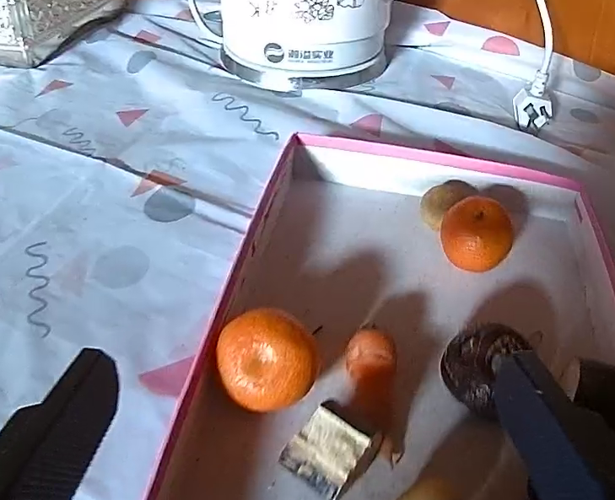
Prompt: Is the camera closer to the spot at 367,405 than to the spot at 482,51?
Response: yes

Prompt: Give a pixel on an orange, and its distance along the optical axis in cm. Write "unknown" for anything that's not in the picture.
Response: 265,358, 19 cm

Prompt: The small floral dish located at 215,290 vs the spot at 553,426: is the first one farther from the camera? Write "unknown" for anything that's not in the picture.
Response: unknown

